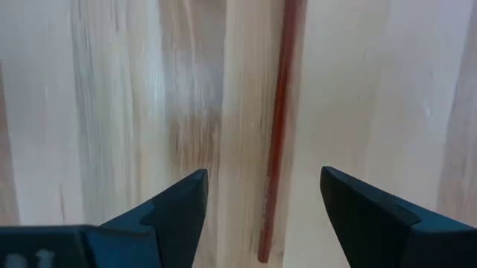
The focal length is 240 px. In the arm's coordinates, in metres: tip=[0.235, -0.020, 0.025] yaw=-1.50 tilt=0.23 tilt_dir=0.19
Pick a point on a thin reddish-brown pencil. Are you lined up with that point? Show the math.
Thin reddish-brown pencil: pixel (279, 127)
Where the gripper would land: (259, 160)
Gap right in the picture ~ 0.011 m
Gap up in the picture ~ 0.020 m
Picture right, in the arm's axes = (cos(yaw), sin(yaw)) = (cos(-1.50), sin(-1.50)) = (0.071, -0.997)
Picture up, in the arm's axes = (-sin(yaw), cos(yaw)) = (0.997, 0.071)
Move = gap right * picture right + gap up * picture up = 0.011 * (0.071, -0.997) + 0.020 * (0.997, 0.071) = (0.021, -0.010) m
New position = tip + move = (0.235, -0.020) + (0.021, -0.010) = (0.256, -0.030) m
Distance to move = sqrt(0.021**2 + (-0.010)**2) = 0.023 m
Lined up (within 0.02 m)? 0.023 >= 0.02, so no
